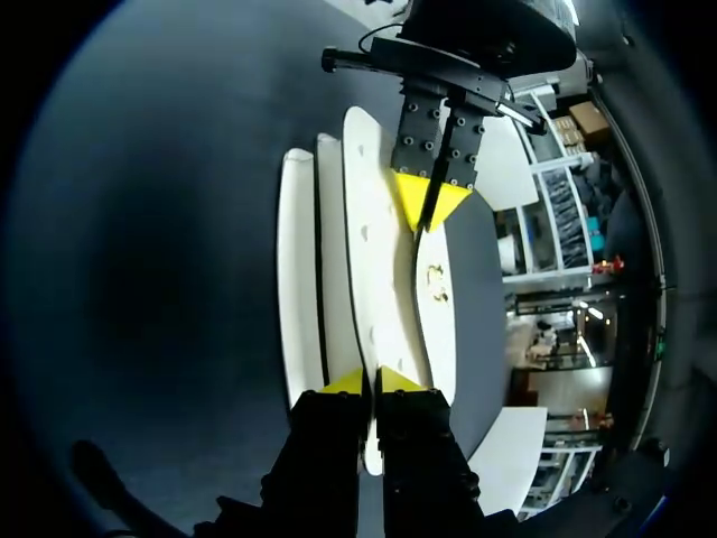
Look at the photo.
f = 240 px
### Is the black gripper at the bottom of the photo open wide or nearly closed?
The gripper at the bottom is nearly closed, with its two fingers close together.

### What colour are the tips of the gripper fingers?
The tips of the gripper fingers are yellow.

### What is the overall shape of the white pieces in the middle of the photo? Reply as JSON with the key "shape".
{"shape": "long and narrow"}

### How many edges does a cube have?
A cube has 12 edges.

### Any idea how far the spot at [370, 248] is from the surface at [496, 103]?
Somewhere around 12.1 centimeters.

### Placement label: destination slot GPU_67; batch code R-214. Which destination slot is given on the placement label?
Slot GPU_67

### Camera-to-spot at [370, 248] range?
Approximately 11.7 centimeters.

